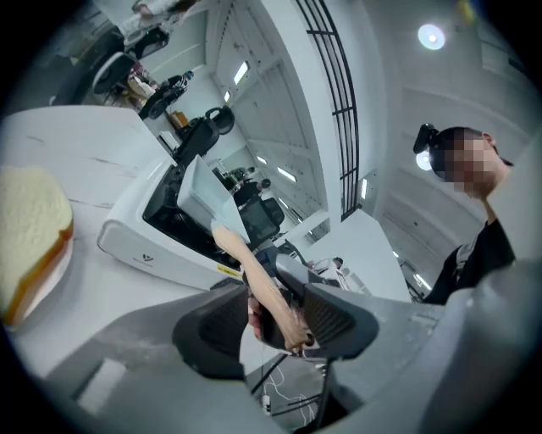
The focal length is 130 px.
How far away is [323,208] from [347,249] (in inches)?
51.78

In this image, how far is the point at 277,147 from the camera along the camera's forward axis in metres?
3.57

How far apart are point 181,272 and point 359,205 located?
192.82 inches

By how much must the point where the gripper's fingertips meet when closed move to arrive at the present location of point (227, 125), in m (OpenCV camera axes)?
(-0.287, -0.616, 0.536)

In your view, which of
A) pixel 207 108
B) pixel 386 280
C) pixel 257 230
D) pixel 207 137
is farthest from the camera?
pixel 207 108

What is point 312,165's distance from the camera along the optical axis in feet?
9.01

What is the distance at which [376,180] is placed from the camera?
3630mm

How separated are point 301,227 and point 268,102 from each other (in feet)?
10.46

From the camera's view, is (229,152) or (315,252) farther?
(229,152)

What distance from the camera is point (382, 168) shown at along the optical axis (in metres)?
3.14

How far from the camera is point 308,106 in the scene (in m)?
1.43

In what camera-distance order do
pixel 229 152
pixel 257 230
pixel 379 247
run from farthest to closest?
pixel 229 152 → pixel 379 247 → pixel 257 230

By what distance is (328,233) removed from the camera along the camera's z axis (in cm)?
369.7

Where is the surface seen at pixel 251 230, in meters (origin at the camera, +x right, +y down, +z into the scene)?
(-0.236, 0.130, 1.371)

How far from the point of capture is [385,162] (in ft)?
9.82

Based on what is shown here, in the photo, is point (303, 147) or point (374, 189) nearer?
point (303, 147)

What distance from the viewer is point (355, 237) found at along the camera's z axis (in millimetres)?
3232

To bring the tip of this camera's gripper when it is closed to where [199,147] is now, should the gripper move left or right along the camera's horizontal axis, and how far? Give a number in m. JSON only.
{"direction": "left", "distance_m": 0.461}

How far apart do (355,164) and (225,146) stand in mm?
5071

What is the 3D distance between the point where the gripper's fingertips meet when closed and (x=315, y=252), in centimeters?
367.6

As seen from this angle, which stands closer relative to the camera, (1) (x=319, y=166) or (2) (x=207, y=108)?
(1) (x=319, y=166)

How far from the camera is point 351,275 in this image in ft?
8.38

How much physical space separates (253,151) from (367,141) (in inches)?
182.32

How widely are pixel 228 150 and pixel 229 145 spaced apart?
0.23 metres

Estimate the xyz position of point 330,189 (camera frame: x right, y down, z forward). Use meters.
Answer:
(1.244, -0.648, 2.614)

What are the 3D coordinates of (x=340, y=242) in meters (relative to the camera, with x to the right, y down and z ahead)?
(1.880, 0.650, 3.357)

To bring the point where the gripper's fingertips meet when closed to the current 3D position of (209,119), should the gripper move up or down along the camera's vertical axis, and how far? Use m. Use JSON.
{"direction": "up", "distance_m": 0.706}
